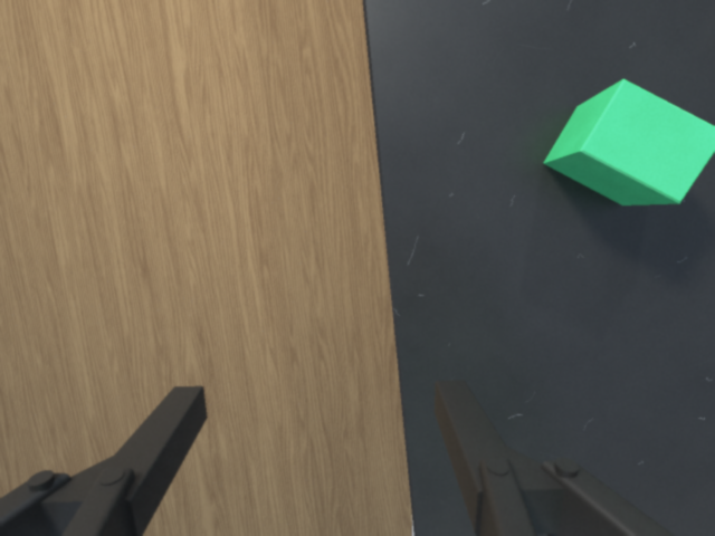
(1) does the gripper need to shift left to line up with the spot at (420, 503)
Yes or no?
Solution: no
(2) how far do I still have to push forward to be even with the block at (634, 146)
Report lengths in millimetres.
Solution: around 75 millimetres
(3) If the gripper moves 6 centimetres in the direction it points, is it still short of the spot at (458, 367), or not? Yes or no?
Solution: yes
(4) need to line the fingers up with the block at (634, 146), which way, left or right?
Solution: right
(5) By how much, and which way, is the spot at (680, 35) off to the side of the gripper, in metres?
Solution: 0.188 metres right
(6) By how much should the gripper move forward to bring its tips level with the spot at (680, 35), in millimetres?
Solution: around 127 millimetres
